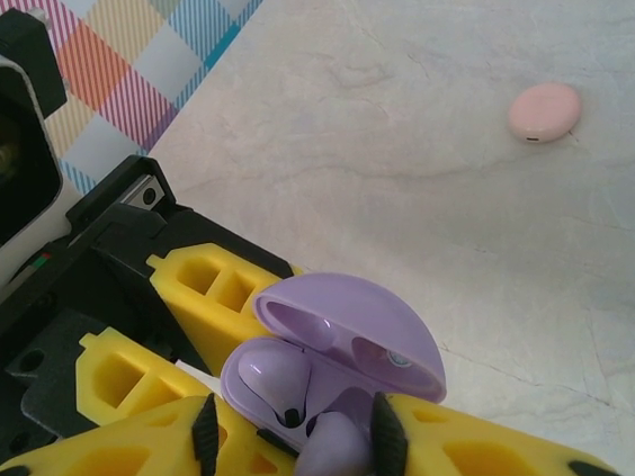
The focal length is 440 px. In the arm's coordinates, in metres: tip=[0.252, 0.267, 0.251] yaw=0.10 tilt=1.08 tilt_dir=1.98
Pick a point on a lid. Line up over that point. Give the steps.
Lid: pixel (341, 316)
Spot straight below the gripper: (301, 420)
Offset right in the image ≈ 0.014 m
Offset up in the image ≈ 0.019 m
Image right, in the arm's axes = (cos(yaw), sin(yaw)) = (cos(0.10), sin(0.10)) = (0.995, 0.100)
Image up, in the arm's axes = (-sin(yaw), cos(yaw)) = (-0.100, 0.995)
Move = offset right · image right + offset up · image up = 0.014 · (0.995, 0.100) + 0.019 · (-0.100, 0.995) = (0.012, 0.020) m
New position = tip + move = (0.252, 0.267) + (0.012, 0.020) = (0.264, 0.287) m
Distance to move = √(0.012² + 0.020²) = 0.023 m
Lined up already (within 0.02 m)? 0.023 ≥ 0.02, so no
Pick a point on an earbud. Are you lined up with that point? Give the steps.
Earbud: pixel (274, 373)
Spot straight below the gripper: (301, 420)
Offset right in the image ≈ -0.004 m
Offset up in the image ≈ 0.009 m
Image right, in the arm's axes = (cos(yaw), sin(yaw)) = (cos(0.10), sin(0.10)) = (0.995, 0.100)
Image up, in the arm's axes = (-sin(yaw), cos(yaw)) = (-0.100, 0.995)
Move = offset right · image right + offset up · image up = -0.004 · (0.995, 0.100) + 0.009 · (-0.100, 0.995) = (-0.005, 0.009) m
New position = tip + move = (0.252, 0.267) + (-0.005, 0.009) = (0.247, 0.276) m
Distance to move = √((-0.005)² + 0.009²) = 0.010 m
Lined up (within 0.02 m)? 0.010 < 0.02, so yes
